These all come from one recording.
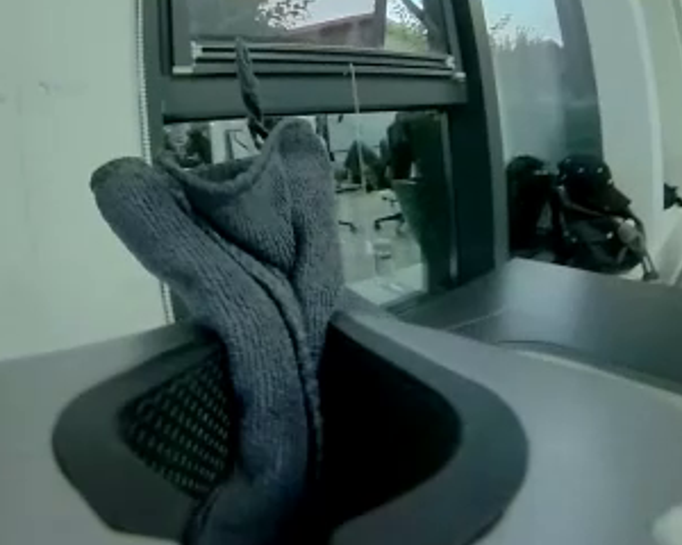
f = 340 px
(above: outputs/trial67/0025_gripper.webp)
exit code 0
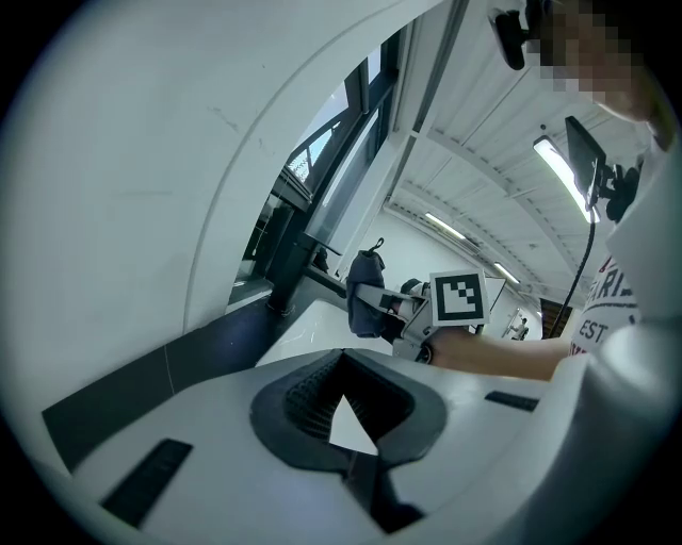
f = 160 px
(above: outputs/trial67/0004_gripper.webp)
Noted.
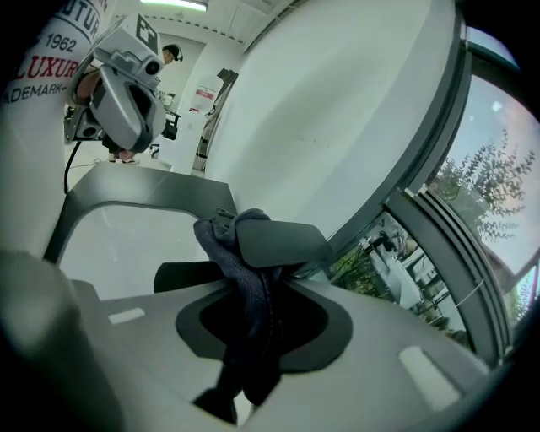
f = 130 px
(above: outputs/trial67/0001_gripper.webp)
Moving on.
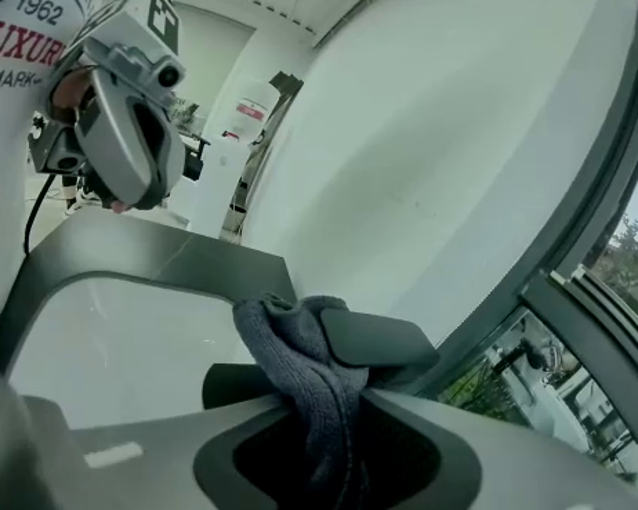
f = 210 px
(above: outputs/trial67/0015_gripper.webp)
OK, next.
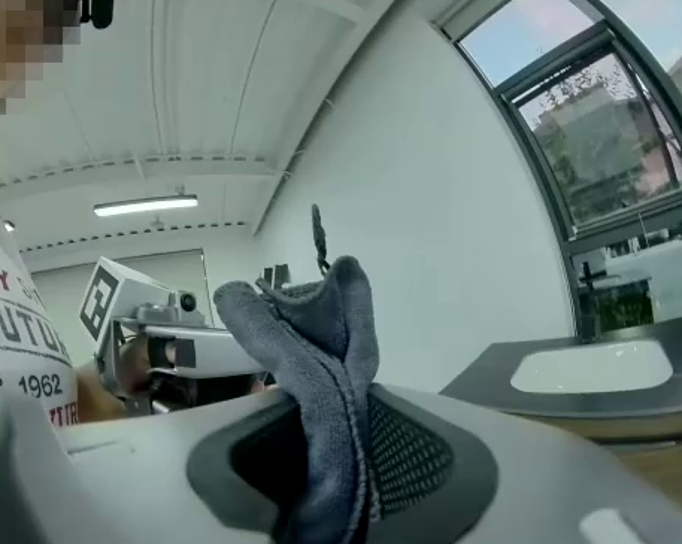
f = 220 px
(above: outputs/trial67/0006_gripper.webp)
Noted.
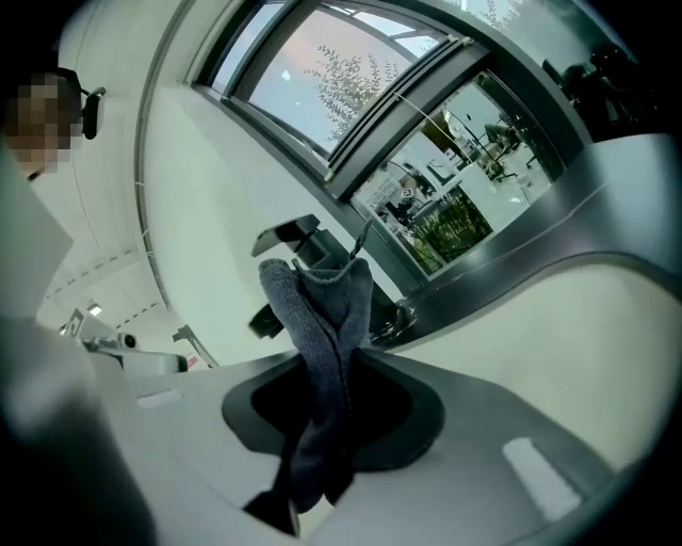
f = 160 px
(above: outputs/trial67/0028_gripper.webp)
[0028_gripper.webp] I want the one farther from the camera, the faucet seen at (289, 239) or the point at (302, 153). the point at (302, 153)
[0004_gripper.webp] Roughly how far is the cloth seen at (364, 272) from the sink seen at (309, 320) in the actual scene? roughly 10 inches
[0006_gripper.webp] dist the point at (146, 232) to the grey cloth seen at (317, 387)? roughly 189 inches
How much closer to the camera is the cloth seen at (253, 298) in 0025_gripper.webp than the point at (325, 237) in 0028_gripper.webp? 4 inches
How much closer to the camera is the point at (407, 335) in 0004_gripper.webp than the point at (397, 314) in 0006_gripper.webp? 49 inches
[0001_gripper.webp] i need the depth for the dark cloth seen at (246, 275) roughly 3 inches
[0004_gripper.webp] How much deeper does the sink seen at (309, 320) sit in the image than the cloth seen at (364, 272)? roughly 6 inches
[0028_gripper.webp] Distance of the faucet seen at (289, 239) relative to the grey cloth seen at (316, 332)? roughly 5 inches
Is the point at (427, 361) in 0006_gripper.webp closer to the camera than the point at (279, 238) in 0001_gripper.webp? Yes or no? no
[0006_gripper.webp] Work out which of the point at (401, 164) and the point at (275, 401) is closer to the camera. the point at (275, 401)
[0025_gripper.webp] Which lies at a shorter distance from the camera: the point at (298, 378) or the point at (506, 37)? the point at (298, 378)
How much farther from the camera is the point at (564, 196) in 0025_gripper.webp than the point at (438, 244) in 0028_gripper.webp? 21 inches
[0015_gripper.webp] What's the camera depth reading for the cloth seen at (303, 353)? roughly 4 inches
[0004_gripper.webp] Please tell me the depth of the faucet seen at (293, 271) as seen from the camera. roughly 13 inches
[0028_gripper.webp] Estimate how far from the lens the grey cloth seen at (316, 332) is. roughly 3 inches
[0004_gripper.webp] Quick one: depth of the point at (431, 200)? roughly 130 inches
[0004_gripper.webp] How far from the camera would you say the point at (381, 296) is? roughly 9 inches
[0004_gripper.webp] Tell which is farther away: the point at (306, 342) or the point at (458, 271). the point at (306, 342)
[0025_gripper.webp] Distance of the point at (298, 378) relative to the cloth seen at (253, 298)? roughly 1 inch
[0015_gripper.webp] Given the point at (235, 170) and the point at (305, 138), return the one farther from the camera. the point at (235, 170)
